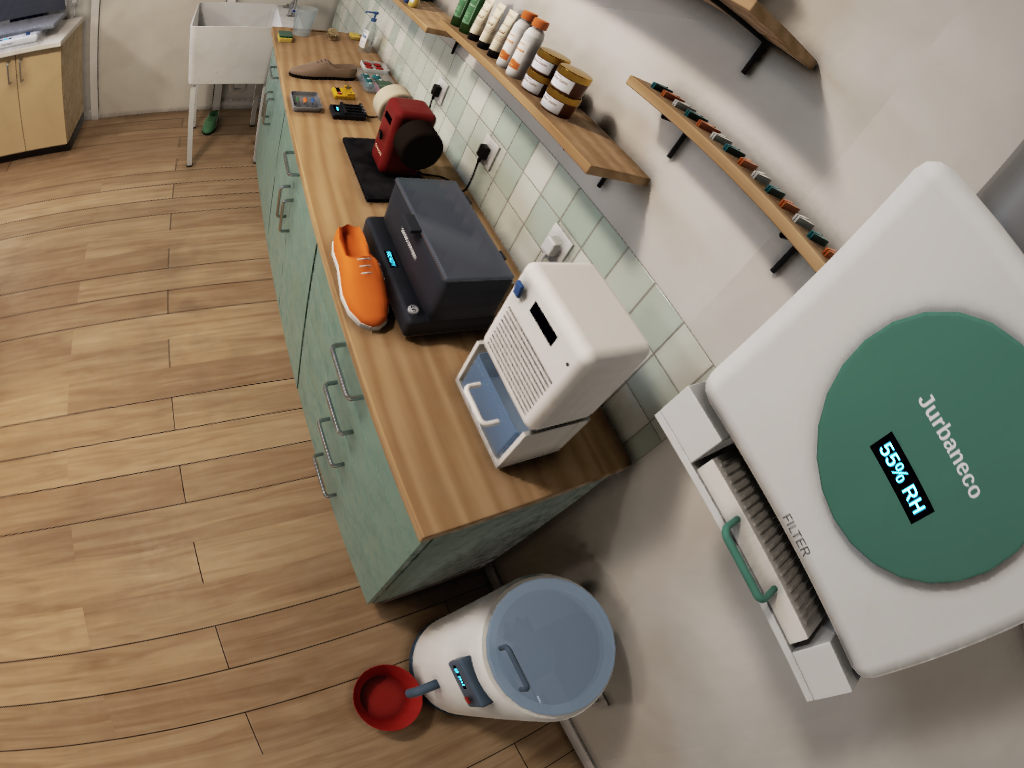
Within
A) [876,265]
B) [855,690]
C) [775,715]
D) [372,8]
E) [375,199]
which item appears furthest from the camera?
[372,8]

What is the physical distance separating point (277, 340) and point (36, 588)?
135.1 centimetres

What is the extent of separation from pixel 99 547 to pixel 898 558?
74.08 inches

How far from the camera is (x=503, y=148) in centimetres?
122.1

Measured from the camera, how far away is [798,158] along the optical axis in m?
0.615

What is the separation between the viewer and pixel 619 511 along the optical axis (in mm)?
1077

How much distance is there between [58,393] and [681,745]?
2.344 m

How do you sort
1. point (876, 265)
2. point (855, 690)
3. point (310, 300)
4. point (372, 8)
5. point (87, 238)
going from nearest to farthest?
1. point (876, 265)
2. point (855, 690)
3. point (310, 300)
4. point (87, 238)
5. point (372, 8)

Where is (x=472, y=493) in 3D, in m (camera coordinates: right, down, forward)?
(-0.068, 0.190, 0.823)

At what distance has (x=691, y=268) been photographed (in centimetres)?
83.0

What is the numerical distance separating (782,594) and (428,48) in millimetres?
1904

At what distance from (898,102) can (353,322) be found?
1.032 m

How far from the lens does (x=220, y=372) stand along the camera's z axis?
1.632 metres

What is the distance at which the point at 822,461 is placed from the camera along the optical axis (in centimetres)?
41.4

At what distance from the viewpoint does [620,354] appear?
2.227ft

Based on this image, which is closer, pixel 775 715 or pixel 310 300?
pixel 775 715

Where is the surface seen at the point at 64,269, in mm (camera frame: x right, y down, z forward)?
(-2036, -521, 1491)

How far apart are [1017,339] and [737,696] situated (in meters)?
0.929

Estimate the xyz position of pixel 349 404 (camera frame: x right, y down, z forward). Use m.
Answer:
(-0.372, 0.047, 1.066)

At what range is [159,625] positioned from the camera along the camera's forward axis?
1.064m

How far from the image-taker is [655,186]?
0.859 meters

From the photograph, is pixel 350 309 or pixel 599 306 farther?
pixel 350 309

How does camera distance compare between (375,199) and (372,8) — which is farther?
(372,8)
